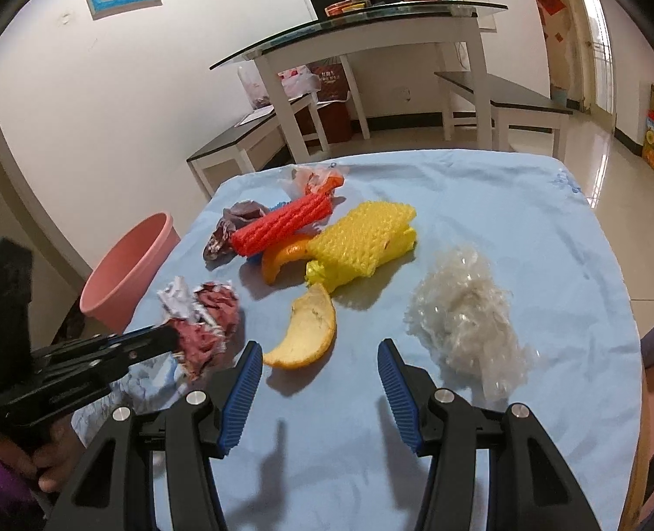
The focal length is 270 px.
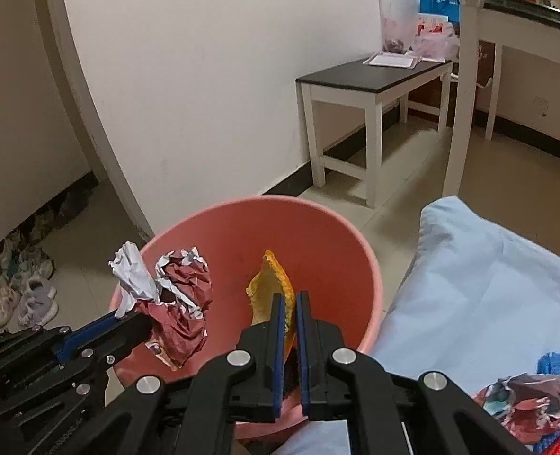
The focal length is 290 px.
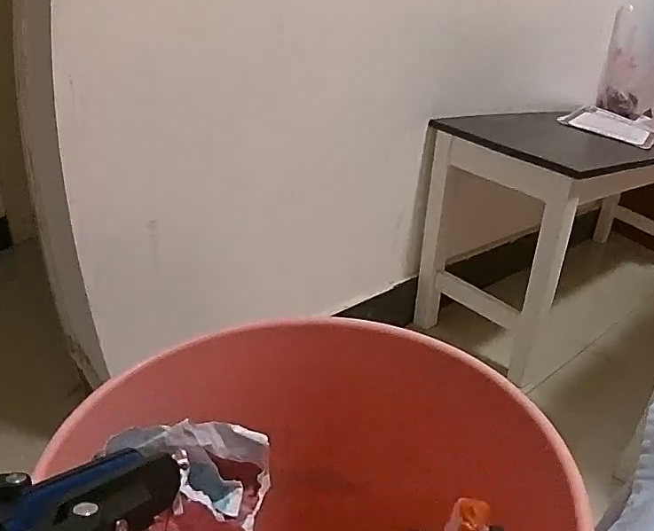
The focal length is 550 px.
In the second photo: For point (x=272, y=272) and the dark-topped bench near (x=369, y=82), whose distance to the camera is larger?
The dark-topped bench near (x=369, y=82).
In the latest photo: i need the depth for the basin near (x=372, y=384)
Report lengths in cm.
27.9 cm.
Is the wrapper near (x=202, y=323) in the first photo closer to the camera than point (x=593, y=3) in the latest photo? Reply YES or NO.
YES.
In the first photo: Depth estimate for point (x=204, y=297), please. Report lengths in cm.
19.2 cm.
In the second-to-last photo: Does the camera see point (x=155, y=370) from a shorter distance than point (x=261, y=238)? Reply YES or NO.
YES.
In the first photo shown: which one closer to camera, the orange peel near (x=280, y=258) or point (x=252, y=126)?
The orange peel near (x=280, y=258).
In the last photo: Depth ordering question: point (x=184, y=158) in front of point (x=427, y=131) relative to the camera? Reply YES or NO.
YES.
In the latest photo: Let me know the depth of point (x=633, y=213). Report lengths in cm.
157.0 cm.
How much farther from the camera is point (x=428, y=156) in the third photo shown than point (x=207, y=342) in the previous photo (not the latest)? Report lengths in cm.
69.2 cm.
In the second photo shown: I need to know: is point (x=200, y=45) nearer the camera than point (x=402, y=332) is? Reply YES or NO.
NO.
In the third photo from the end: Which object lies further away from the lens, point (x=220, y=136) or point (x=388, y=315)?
Point (x=220, y=136).
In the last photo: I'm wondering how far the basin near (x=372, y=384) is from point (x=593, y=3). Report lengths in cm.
128.3 cm.
